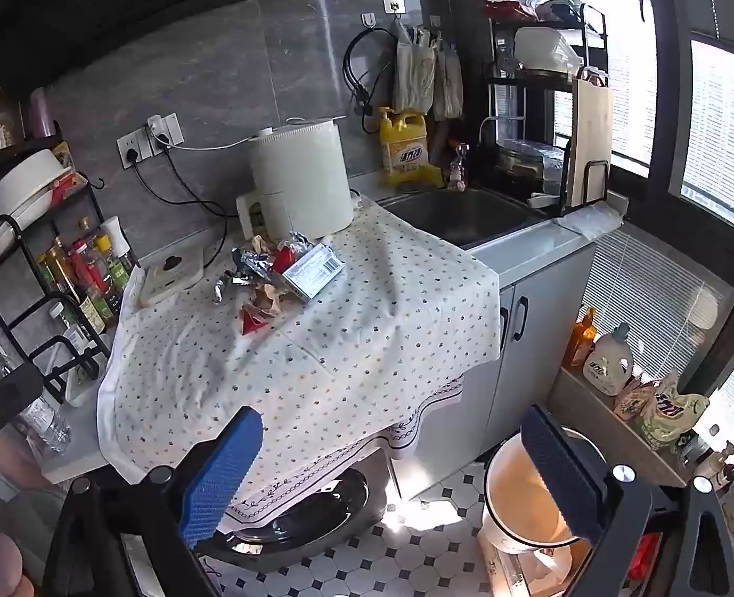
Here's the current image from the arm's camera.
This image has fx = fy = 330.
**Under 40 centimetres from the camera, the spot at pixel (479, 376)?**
No.

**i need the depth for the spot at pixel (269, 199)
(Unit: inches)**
25.6 inches, roughly.

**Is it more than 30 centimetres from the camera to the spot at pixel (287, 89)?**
Yes.

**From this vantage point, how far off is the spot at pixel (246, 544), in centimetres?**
It's 61.7 centimetres away.

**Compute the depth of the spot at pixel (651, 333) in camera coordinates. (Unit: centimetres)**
Roughly 69.6 centimetres.

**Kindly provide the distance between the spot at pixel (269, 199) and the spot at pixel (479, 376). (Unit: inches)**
~23.9 inches

